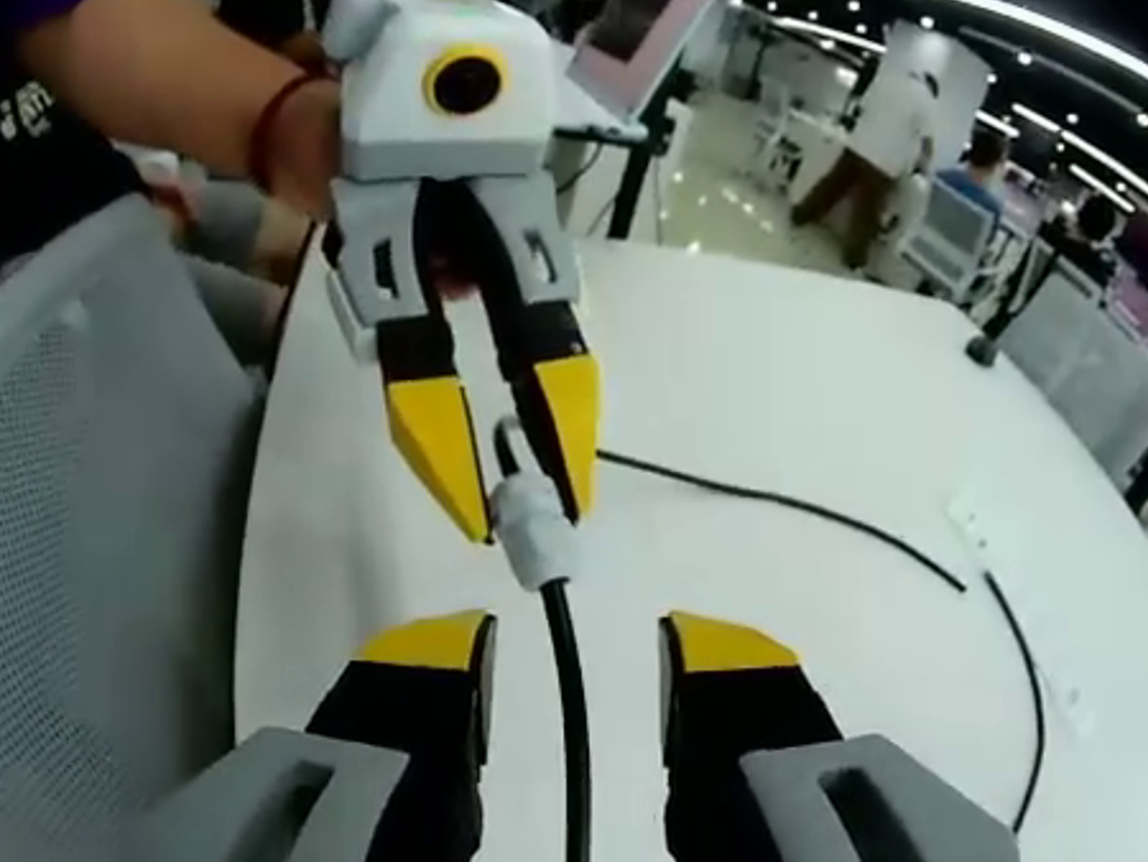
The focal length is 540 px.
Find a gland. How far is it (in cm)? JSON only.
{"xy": [534, 539], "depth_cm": 13.9}
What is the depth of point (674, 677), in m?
0.08
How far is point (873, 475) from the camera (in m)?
0.44
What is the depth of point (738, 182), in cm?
448.7
